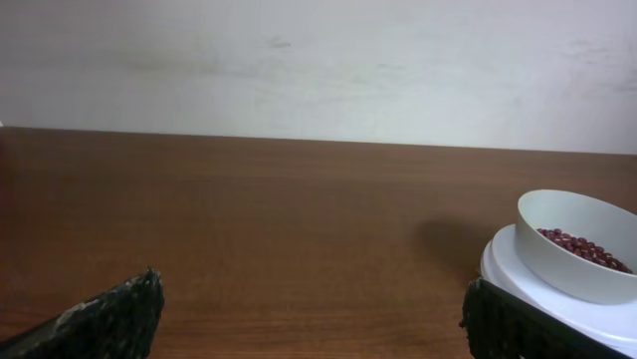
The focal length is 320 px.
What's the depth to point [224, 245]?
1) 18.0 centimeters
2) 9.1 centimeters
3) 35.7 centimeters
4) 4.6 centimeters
3) 35.7 centimeters
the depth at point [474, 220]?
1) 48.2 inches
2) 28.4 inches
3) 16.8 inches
3) 16.8 inches
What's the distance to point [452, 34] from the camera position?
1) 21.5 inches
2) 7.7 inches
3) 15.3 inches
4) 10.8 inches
1) 21.5 inches
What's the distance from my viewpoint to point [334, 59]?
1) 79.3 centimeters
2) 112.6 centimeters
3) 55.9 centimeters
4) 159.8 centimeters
3) 55.9 centimeters
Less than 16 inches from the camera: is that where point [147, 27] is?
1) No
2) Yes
1) No
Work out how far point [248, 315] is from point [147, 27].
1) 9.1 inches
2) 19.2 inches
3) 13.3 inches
2) 19.2 inches
